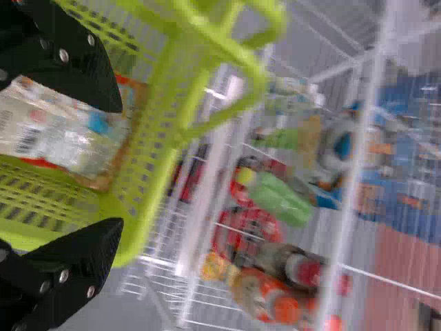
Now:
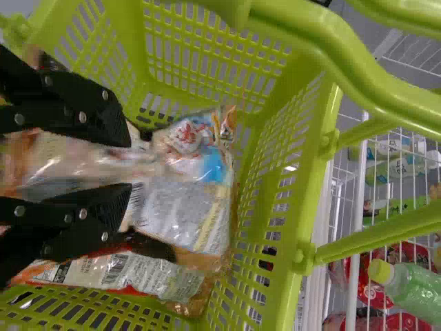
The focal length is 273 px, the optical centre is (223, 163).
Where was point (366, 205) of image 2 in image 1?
[259, 131]
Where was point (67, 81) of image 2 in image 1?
on the gripper
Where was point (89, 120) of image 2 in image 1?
on the gripper
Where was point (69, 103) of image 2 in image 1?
on the gripper
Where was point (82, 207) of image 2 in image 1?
on the gripper
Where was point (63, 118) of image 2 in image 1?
on the gripper
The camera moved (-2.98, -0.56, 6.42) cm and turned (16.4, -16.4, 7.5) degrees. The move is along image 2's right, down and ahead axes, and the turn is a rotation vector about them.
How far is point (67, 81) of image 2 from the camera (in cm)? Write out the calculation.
Match in image 1: it moves with the camera, so can't triangulate
Depth ≈ 11.7 cm
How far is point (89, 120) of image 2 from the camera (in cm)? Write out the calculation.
Match in image 1: it moves with the camera, so can't triangulate
Depth ≈ 13.3 cm
